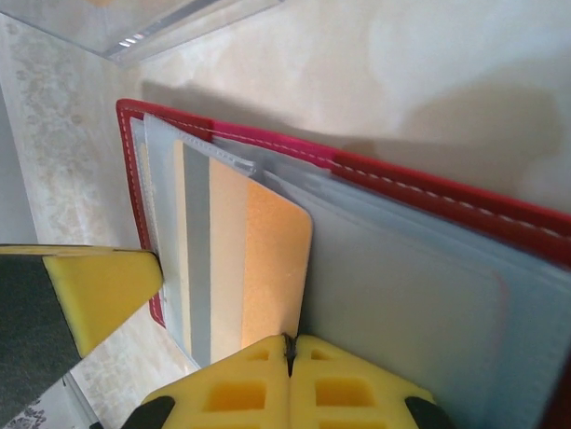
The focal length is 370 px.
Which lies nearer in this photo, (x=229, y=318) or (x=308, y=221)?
(x=308, y=221)

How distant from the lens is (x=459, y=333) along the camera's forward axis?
0.201 feet

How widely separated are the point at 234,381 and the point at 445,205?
2.01 inches

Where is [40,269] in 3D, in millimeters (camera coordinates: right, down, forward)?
(-77, 17, 114)

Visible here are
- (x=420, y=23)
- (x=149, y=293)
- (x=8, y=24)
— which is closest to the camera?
(x=420, y=23)

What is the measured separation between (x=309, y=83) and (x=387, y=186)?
31 mm

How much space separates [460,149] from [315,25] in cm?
4.1

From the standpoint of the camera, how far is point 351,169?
0.245 ft

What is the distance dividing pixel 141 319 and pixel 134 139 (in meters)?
0.118

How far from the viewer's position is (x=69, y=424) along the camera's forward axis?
573 millimetres

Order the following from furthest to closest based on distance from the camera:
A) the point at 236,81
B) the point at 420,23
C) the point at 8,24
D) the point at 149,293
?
the point at 8,24 > the point at 149,293 > the point at 236,81 > the point at 420,23

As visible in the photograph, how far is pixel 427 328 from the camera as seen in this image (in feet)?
0.215

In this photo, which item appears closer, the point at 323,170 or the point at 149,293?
the point at 323,170

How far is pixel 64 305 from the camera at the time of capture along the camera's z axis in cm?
11.6

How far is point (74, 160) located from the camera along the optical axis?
247 millimetres

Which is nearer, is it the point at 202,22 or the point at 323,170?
the point at 323,170

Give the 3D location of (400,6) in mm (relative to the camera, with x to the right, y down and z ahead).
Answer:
(20, -36, 64)

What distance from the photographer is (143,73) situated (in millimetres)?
143

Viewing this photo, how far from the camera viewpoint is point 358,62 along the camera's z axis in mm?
72

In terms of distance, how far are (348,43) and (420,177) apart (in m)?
0.031

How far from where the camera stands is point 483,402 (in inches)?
2.39

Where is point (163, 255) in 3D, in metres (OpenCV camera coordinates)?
(-0.046, 0.015, 0.139)

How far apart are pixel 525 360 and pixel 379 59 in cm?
5.7
